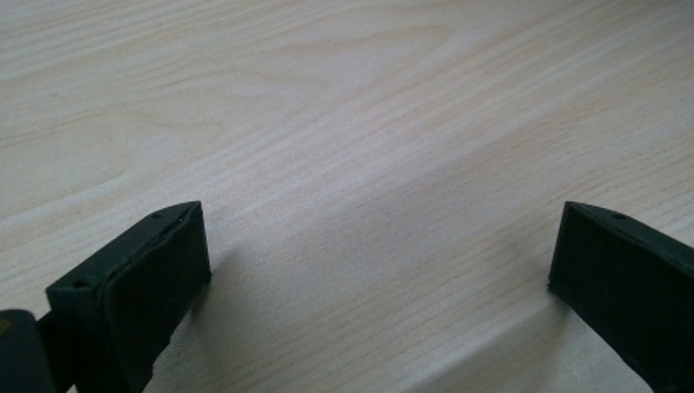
- range to the surface at (378, 64) (centimetres): 13.2
- range the surface at (254, 23) to the surface at (90, 56) (centimetres): 6.4
- sensor-to-surface at (460, 248) distance (centimetres): 10.0
- the surface at (622, 164) vs the surface at (254, 23) closest: surface at (622, 164)
